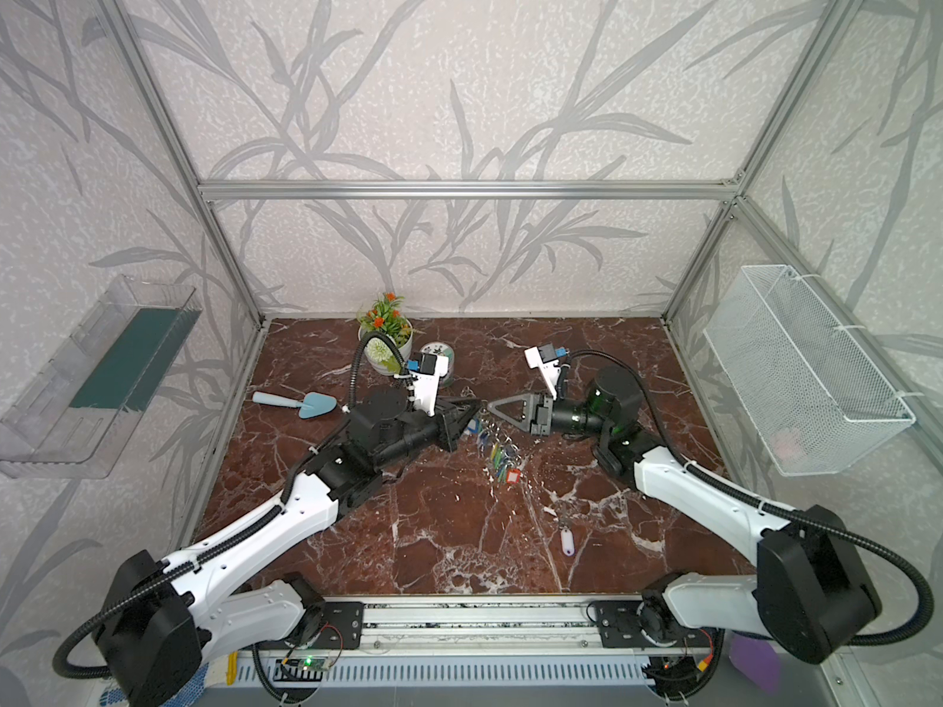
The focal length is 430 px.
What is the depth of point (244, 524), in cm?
47.3
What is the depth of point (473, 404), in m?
0.70
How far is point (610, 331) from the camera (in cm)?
121.5
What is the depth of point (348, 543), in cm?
84.4
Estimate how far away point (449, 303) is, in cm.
125.3
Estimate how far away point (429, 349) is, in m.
1.05
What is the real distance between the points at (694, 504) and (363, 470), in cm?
41.5
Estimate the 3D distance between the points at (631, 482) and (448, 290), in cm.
75.8
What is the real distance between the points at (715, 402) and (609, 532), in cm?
48.9
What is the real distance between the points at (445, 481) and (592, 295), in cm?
68.7
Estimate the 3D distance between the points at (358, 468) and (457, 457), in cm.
42.5
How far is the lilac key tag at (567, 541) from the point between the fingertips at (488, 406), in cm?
34.8
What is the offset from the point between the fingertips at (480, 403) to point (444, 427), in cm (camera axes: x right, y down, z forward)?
-5.9, 2.5, -8.6
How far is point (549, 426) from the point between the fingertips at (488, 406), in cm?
10.9
